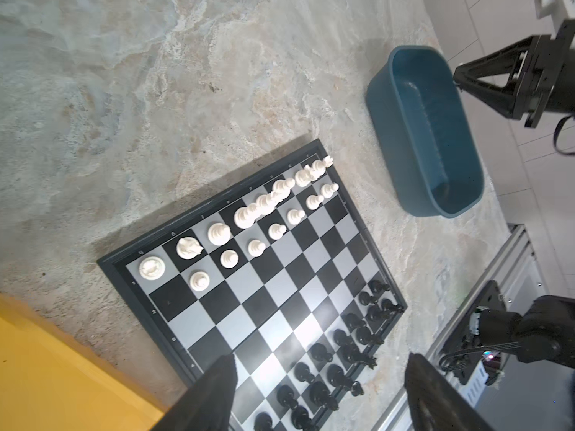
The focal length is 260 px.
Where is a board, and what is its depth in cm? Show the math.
Position in the image: (273, 304)
Edges: (171, 364), (377, 250)
Span in the image = sqrt((377 - 171)**2 + (364 - 250)**2) = 235 px
True span ~ 25.1 cm
Depth = focal length * true span / span in the image = 260 * 25.1 / 235 = 27.8 cm
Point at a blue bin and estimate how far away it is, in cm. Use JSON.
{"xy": [414, 103], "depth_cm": 47.8}
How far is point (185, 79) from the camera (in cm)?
27.3
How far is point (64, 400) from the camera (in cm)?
19.0
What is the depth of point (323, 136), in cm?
35.7
